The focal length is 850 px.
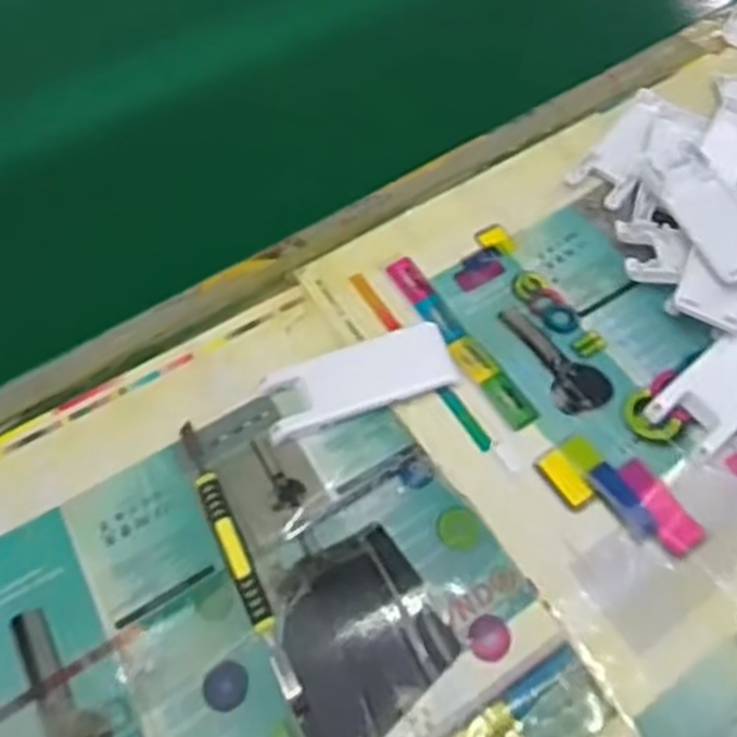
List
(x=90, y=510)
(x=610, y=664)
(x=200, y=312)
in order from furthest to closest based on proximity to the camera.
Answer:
(x=200, y=312) > (x=90, y=510) > (x=610, y=664)

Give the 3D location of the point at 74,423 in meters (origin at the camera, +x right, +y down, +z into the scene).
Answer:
(-0.153, 0.024, 0.471)

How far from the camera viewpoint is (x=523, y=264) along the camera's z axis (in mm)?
521

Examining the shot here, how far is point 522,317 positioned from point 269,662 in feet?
0.731

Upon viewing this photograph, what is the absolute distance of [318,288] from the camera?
50.8 cm

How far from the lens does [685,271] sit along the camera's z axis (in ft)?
1.592

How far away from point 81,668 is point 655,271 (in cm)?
35.2

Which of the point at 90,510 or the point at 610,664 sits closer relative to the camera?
the point at 610,664

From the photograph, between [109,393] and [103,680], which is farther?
[109,393]

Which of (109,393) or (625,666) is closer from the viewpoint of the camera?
(625,666)

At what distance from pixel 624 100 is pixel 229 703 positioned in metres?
0.444

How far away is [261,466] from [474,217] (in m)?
0.204

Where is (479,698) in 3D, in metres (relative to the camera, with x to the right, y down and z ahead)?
(0.049, 0.136, 0.407)

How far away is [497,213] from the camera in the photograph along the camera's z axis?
0.538 metres

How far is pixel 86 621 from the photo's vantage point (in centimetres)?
42.8

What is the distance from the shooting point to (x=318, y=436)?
1.521ft

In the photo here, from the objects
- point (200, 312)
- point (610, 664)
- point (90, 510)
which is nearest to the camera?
point (610, 664)

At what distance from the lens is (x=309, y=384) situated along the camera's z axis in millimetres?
473

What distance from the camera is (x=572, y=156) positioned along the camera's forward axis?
557mm

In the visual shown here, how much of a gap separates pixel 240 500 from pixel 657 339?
0.246 meters

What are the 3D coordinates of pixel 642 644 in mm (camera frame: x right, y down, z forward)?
(123, 117, 412)

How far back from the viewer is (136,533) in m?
0.447

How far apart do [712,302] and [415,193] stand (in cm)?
19.6
